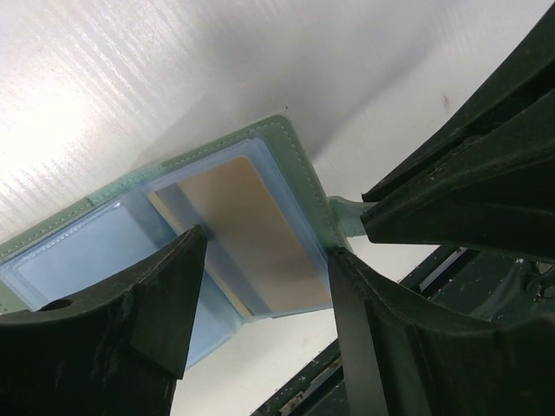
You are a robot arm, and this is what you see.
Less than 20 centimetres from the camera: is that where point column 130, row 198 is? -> Yes.
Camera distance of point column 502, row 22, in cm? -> 20.4 centimetres.
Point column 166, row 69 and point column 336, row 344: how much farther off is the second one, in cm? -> 9.2 centimetres.
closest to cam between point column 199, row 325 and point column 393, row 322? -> Point column 393, row 322.
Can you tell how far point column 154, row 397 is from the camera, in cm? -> 9.4 centimetres.
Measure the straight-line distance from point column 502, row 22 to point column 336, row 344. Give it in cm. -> 23.2 centimetres.
